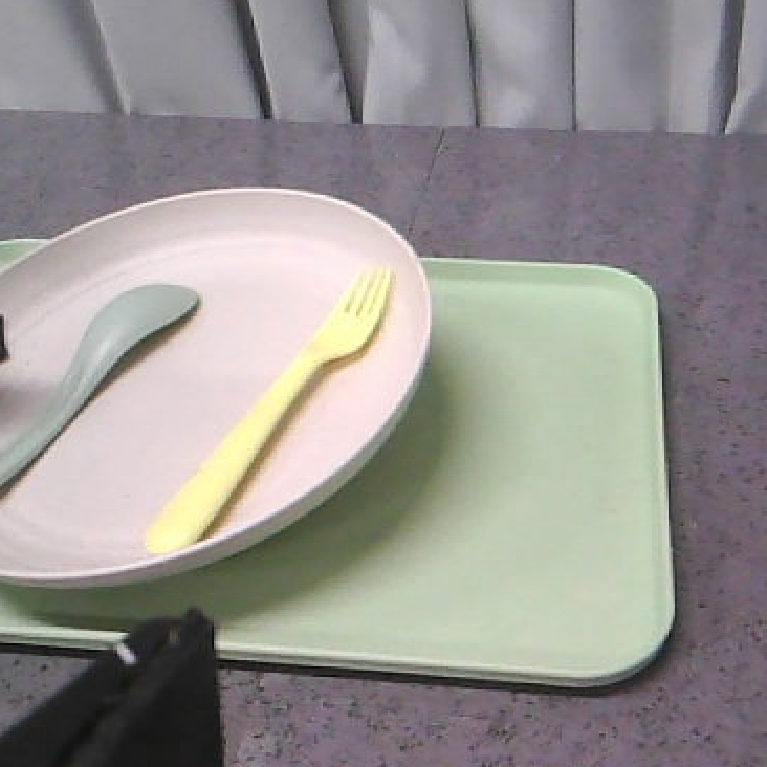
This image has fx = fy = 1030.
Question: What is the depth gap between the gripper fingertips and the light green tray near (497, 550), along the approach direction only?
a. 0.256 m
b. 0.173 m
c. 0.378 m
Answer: a.

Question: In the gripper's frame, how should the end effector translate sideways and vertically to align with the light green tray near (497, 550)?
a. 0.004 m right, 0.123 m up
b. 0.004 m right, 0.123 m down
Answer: b.

